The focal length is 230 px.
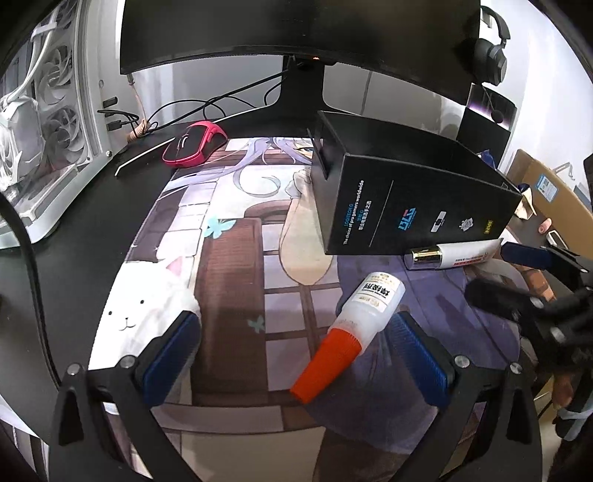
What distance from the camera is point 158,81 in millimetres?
367

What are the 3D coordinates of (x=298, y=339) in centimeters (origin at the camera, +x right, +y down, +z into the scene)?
(0.2, 4.8, 11.2)

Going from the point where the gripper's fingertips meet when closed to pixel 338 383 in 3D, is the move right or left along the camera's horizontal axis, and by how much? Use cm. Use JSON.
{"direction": "right", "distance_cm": 2.2}

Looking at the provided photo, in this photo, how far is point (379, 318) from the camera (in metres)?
0.10

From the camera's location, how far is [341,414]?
0.275 ft

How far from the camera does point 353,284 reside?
0.14 meters

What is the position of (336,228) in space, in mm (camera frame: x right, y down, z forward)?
(26, -11, 139)

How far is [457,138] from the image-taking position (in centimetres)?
41.9

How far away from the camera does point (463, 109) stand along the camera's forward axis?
456 mm

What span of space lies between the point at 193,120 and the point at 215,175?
32.3 centimetres

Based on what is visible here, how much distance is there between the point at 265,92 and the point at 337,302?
0.47 metres

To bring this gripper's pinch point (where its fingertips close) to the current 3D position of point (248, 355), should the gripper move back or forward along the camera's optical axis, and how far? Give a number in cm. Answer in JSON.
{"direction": "back", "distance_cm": 2.7}

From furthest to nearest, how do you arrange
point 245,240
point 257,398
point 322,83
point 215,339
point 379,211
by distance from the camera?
1. point 322,83
2. point 245,240
3. point 379,211
4. point 215,339
5. point 257,398

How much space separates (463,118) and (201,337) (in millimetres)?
651

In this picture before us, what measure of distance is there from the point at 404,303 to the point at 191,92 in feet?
1.91

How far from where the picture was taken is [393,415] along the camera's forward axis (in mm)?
82

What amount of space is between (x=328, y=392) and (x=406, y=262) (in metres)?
0.11

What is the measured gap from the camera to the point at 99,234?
15.6 centimetres

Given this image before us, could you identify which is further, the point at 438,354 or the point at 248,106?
the point at 248,106

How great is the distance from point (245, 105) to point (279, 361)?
0.50 m

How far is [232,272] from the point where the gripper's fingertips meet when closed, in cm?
4.5

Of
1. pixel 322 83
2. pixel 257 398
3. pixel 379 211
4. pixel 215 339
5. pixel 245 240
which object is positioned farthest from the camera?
pixel 322 83

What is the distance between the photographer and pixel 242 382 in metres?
0.09

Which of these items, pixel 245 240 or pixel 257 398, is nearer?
pixel 257 398

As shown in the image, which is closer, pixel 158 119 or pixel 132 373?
pixel 132 373

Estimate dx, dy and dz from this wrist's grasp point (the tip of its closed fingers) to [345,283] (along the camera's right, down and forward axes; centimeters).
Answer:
(3.2, -1.2, 1.0)

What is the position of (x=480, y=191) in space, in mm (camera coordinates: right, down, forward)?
(130, -39, 118)
